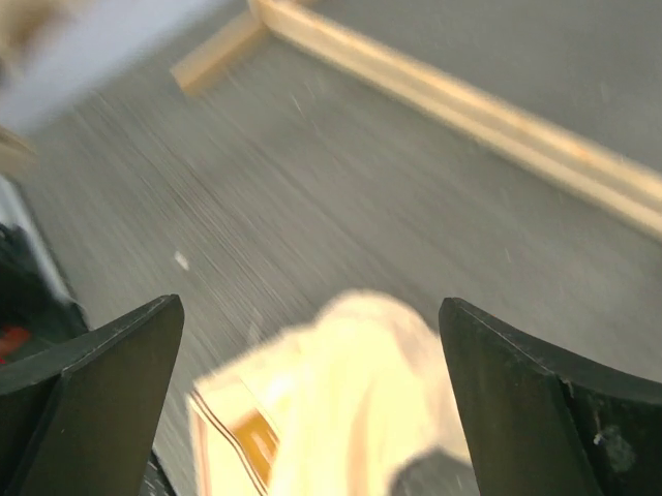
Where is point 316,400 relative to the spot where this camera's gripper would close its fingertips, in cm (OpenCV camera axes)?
(-0.2, 8.2, 14.7)

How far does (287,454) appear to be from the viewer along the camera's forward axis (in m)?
0.290

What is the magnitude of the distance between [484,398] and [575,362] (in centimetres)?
2.8

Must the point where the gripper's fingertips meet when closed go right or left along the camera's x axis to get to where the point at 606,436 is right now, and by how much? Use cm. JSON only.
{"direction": "right", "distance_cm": 4.8}

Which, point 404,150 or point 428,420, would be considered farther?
point 404,150

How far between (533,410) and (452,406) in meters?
0.203

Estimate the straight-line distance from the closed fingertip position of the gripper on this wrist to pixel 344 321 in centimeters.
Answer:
16.8

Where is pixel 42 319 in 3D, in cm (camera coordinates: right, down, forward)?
(-26.4, 6.6, 39.8)

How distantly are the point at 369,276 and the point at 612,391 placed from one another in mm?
298

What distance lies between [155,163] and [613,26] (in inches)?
19.24

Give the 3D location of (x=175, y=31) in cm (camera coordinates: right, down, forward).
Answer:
(-21.0, -29.2, 59.6)

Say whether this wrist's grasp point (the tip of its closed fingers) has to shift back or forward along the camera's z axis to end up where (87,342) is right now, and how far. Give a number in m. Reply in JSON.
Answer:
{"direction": "back", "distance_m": 0.051}

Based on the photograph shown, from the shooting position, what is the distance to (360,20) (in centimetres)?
53.0

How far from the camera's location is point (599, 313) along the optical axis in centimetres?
32.3

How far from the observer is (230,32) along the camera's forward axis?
1.735ft

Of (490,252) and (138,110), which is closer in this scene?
(490,252)

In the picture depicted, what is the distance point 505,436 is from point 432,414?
178mm

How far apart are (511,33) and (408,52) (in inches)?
4.20

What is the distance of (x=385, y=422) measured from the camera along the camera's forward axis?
273 millimetres

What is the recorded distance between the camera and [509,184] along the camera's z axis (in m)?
0.387

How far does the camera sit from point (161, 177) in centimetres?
46.9

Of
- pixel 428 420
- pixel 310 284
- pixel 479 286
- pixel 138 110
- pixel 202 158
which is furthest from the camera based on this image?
pixel 138 110

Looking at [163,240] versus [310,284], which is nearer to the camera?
[310,284]

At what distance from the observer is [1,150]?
20.6 cm

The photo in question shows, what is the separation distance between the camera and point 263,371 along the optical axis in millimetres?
310

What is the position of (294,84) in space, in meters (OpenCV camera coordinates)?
(-0.041, -0.182, 0.497)

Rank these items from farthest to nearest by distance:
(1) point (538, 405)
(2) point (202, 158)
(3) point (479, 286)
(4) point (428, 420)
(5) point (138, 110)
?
(5) point (138, 110) > (2) point (202, 158) > (3) point (479, 286) > (4) point (428, 420) > (1) point (538, 405)
